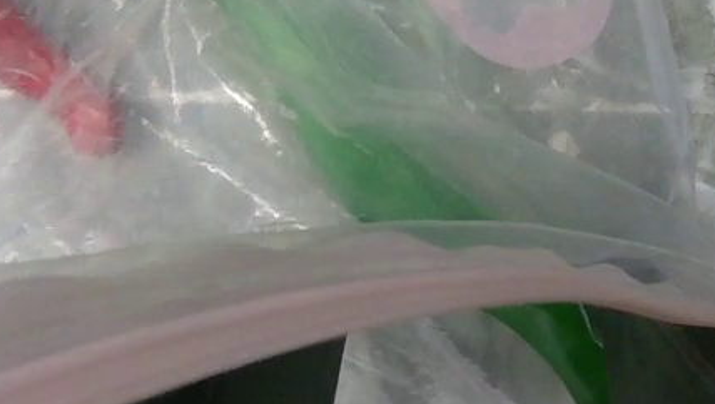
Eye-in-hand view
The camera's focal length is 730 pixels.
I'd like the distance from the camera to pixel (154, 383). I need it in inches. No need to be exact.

3

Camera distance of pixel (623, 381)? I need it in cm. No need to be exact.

11

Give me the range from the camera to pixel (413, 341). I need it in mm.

163

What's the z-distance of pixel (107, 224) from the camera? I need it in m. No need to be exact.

0.17

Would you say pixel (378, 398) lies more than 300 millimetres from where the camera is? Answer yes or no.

no

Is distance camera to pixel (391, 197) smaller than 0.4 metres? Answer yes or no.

yes

